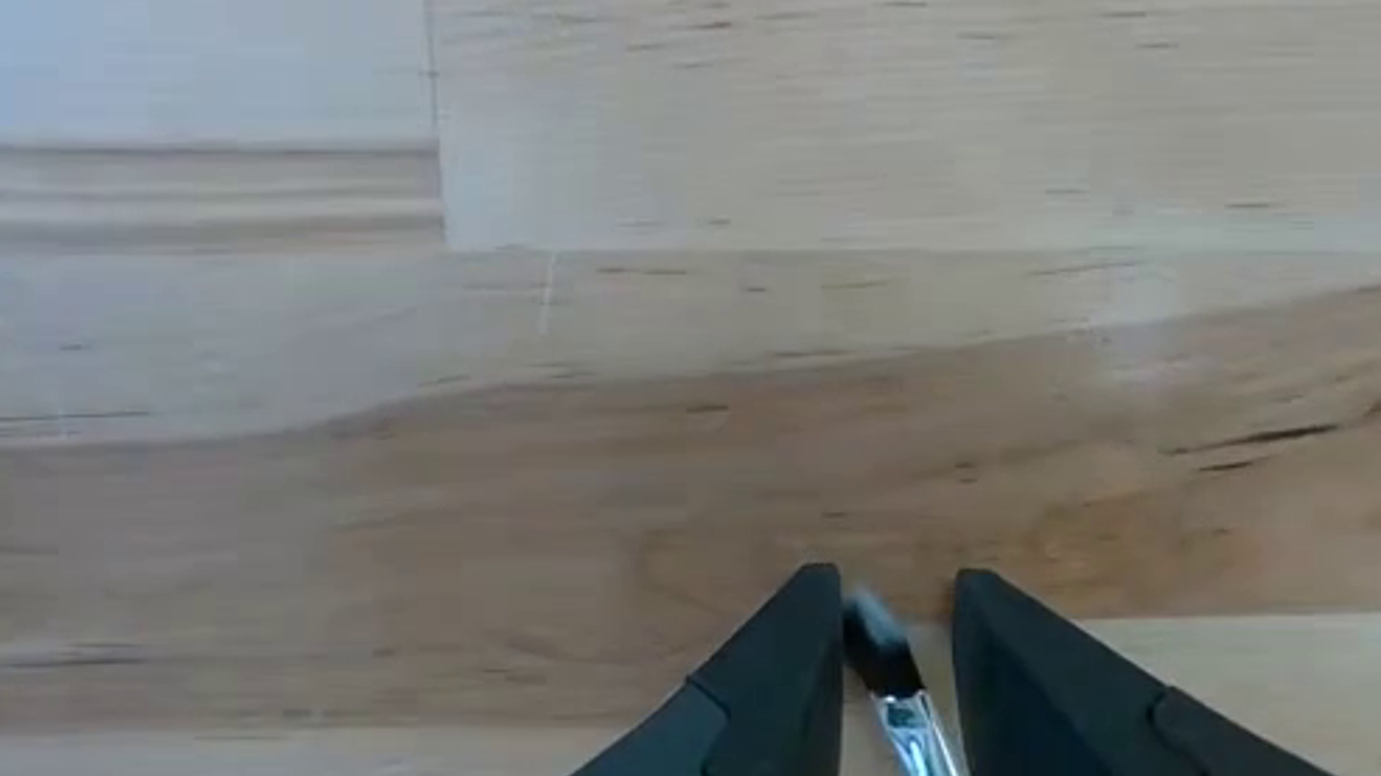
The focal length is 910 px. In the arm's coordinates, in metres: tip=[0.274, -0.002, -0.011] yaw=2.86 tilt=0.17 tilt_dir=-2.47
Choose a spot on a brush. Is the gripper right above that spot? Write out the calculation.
Brush: pixel (880, 656)
Where the gripper would land: (910, 617)
Gap right in the image ≈ -0.005 m
Gap up in the image ≈ 0.000 m
Image right, in the arm's axes = (cos(yaw), sin(yaw)) = (cos(2.86), sin(2.86)) = (-0.961, 0.278)
Image up, in the arm's axes = (-sin(yaw), cos(yaw)) = (-0.278, -0.961)
Move = gap right × image right + gap up × image up = -0.005 × (-0.961, 0.278) + 0.000 × (-0.278, -0.961) = (0.005, -0.001) m
Goal = tip + move = (0.274, -0.002) + (0.005, -0.001) = (0.279, -0.003) m
Distance to move = √(0.005² + (-0.001)²) = 0.005 m
Lined up (within 0.02 m)? 0.005 < 0.02, so yes
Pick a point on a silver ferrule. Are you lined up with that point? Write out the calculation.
Silver ferrule: pixel (906, 712)
Where the gripper would land: (910, 617)
Gap right in the image ≈ -0.002 m
Gap up in the image ≈ -0.008 m
Image right, in the arm's axes = (cos(yaw), sin(yaw)) = (cos(2.86), sin(2.86)) = (-0.961, 0.278)
Image up, in the arm's axes = (-sin(yaw), cos(yaw)) = (-0.278, -0.961)
Move = gap right × image right + gap up × image up = -0.002 × (-0.961, 0.278) + (-0.008) × (-0.278, -0.961) = (0.004, 0.007) m
Goal = tip + move = (0.274, -0.002) + (0.004, 0.007) = (0.278, 0.005) m
Distance to move = √(0.004² + 0.007²) = 0.008 m
Lined up (within 0.02 m)? 0.008 < 0.02, so yes
